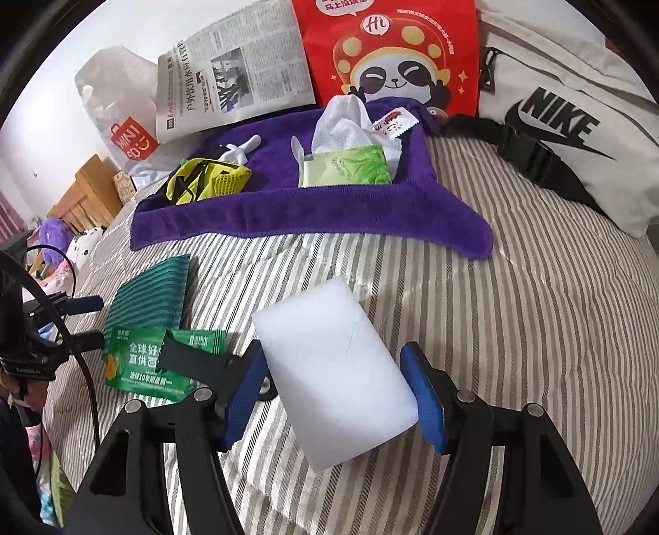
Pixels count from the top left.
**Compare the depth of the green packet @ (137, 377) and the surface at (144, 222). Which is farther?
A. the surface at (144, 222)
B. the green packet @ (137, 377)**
A.

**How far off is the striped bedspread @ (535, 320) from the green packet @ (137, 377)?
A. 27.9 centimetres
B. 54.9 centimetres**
A.

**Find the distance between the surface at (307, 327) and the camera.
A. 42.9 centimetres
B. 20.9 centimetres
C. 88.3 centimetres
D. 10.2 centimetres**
D.

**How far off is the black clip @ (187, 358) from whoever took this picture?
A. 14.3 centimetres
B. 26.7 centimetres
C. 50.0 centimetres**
A.

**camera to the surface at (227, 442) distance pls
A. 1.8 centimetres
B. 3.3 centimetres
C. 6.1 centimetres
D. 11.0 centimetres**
C.

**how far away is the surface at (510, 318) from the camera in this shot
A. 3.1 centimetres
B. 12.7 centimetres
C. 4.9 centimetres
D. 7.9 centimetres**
B.

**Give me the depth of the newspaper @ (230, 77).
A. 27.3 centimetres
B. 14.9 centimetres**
A.

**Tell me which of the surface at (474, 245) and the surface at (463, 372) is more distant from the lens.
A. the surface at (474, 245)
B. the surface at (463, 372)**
A.

